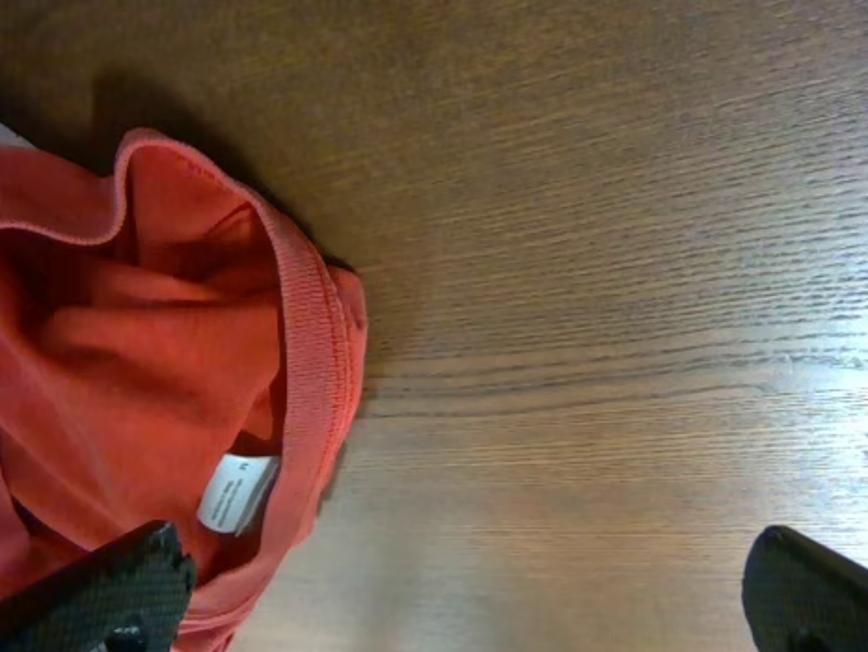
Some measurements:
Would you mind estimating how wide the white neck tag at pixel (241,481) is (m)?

0.018 m

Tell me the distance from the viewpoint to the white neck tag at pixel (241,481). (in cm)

19.3 cm

